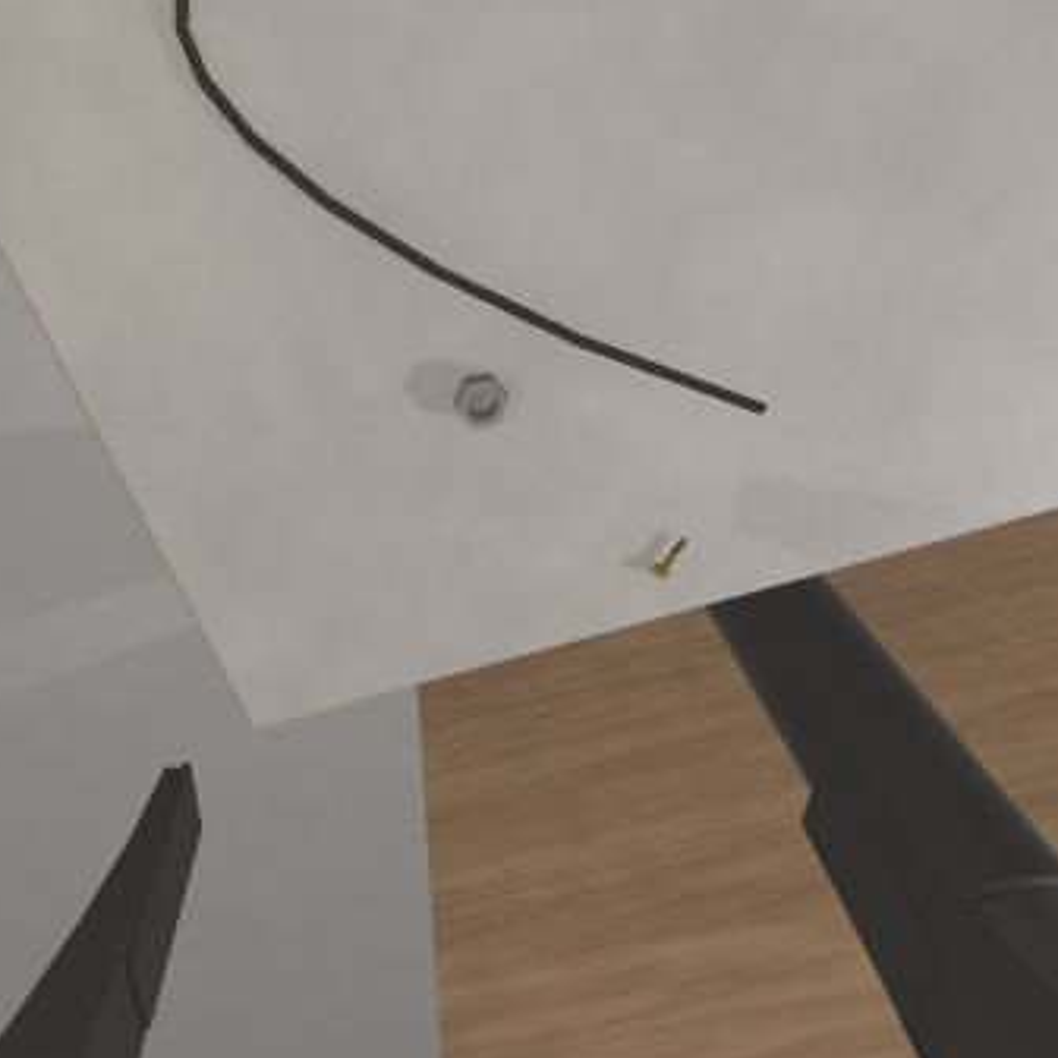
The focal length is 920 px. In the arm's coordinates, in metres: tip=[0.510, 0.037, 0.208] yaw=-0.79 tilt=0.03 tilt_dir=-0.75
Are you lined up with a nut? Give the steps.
Nut: pixel (492, 410)
Spot straight below the gripper: (436, 398)
Gap right in the picture ≈ 0.019 m
Gap up in the picture ≈ -0.003 m
Picture right, in the arm's axes = (cos(yaw), sin(yaw)) = (cos(-0.79), sin(-0.79)) = (0.704, -0.710)
Picture up, in the arm's axes = (-sin(yaw), cos(yaw)) = (0.710, 0.704)
Move = gap right × picture right + gap up × picture up = 0.019 × (0.704, -0.710) + (-0.003) × (0.710, 0.704) = (0.011, -0.016) m
New position = tip + move = (0.510, 0.037) + (0.011, -0.016) = (0.521, 0.021) m
Length of the move = √(0.011² + (-0.016)²) = 0.019 m
Lined up (within 0.02 m)? 0.019 < 0.02, so yes
